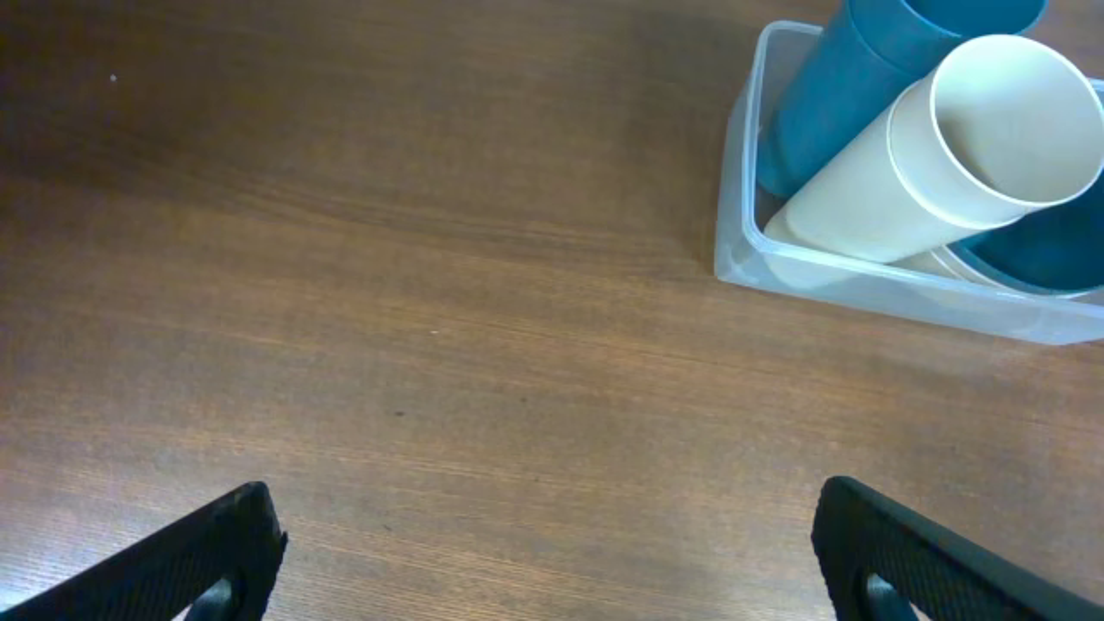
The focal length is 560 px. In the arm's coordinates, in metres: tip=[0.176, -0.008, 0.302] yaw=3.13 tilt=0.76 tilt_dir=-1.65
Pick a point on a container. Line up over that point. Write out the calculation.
Container: pixel (887, 290)
Where the gripper would land: (521, 492)
Error right in the image ≈ 0.253 m
Error up in the image ≈ 0.138 m
Image right, in the arm's axes = (cos(yaw), sin(yaw)) = (cos(3.13), sin(3.13)) = (-1.000, 0.012)
Image up, in the arm's axes = (-sin(yaw), cos(yaw)) = (-0.012, -1.000)
Move = error right × image right + error up × image up = 0.253 × (-1.000, 0.012) + 0.138 × (-0.012, -1.000) = (-0.255, -0.135) m
Target = tip + move = (0.176, -0.008) + (-0.255, -0.135) = (-0.079, -0.143) m
Length of the move = √((-0.255)² + (-0.135)²) = 0.289 m
Lined up already (within 0.02 m)? 0.289 ≥ 0.02, so no
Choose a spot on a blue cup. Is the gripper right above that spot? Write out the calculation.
Blue cup: pixel (887, 40)
Where the gripper would land: (521, 492)
Error right in the image ≈ 0.189 m
Error up in the image ≈ 0.235 m
Image right, in the arm's axes = (cos(yaw), sin(yaw)) = (cos(3.13), sin(3.13)) = (-1.000, 0.012)
Image up, in the arm's axes = (-sin(yaw), cos(yaw)) = (-0.012, -1.000)
Move = error right × image right + error up × image up = 0.189 × (-1.000, 0.012) + 0.235 × (-0.012, -1.000) = (-0.192, -0.233) m
Target = tip + move = (0.176, -0.008) + (-0.192, -0.233) = (-0.016, -0.241) m
Length of the move = √((-0.192)² + (-0.233)²) = 0.302 m
Lined up (within 0.02 m)? 0.302 ≥ 0.02, so no
